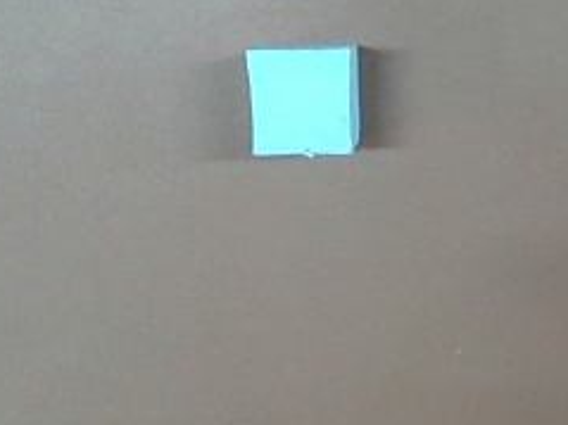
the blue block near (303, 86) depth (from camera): 51.8cm.
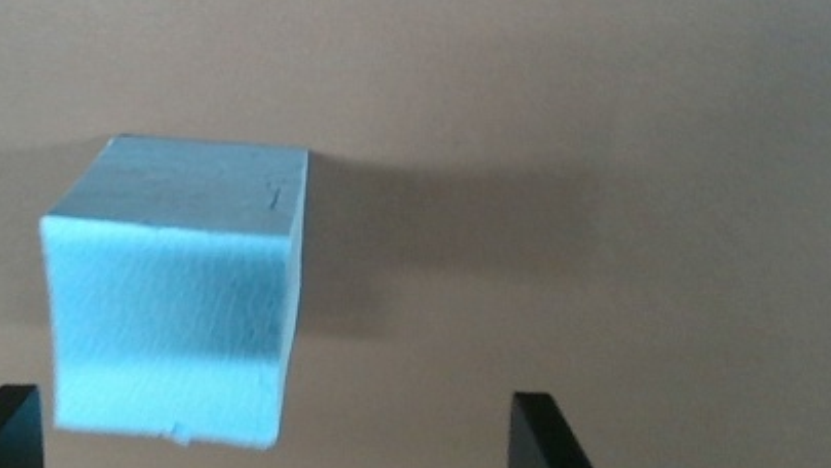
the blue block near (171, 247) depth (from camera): 17.6cm.
